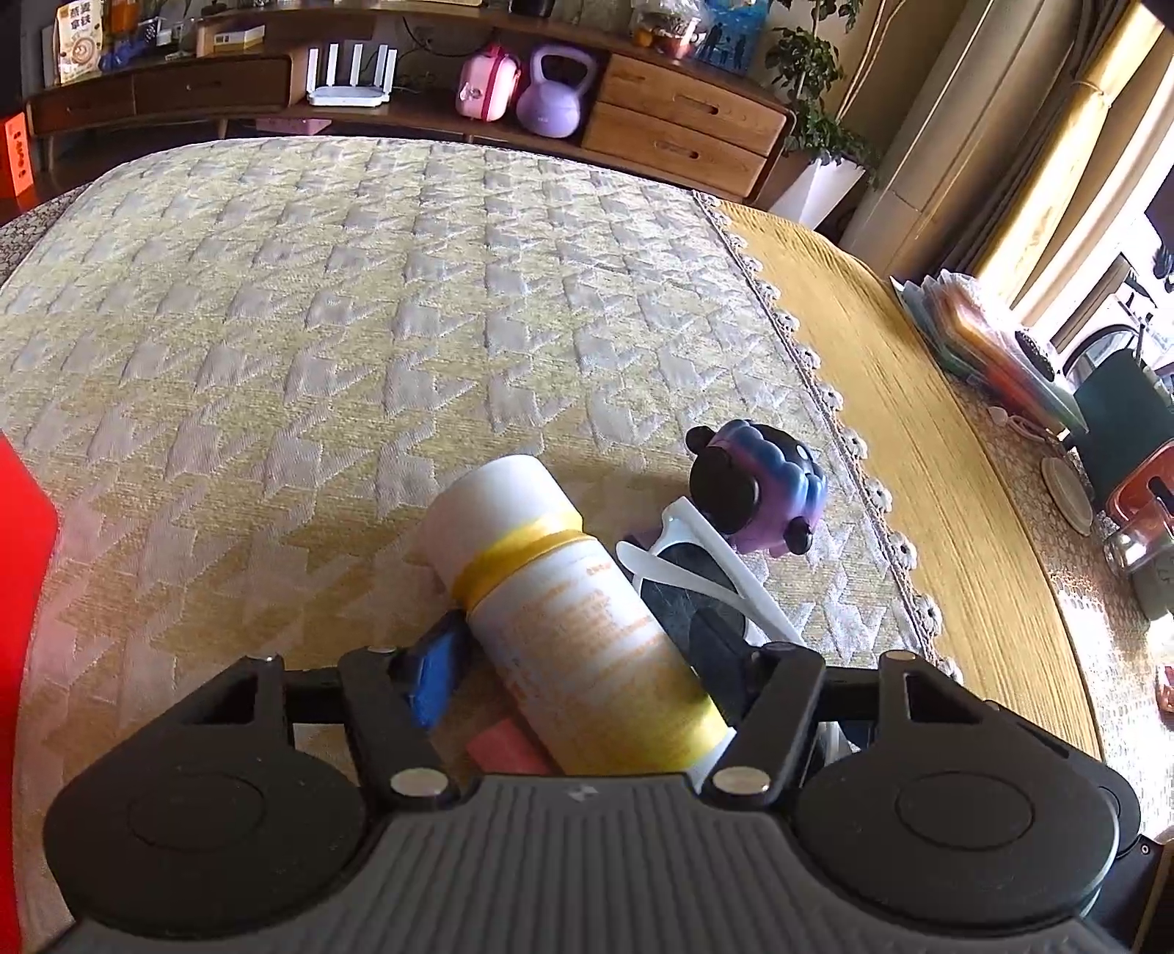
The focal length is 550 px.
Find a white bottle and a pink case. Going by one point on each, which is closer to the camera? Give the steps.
White bottle: at (593, 671), depth ≈ 12.3 cm
Pink case: at (491, 74), depth ≈ 109.3 cm
Comparison: 12.3 < 109.3
Closer: white bottle
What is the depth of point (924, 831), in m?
0.044
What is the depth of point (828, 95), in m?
1.176
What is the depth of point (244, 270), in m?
0.231
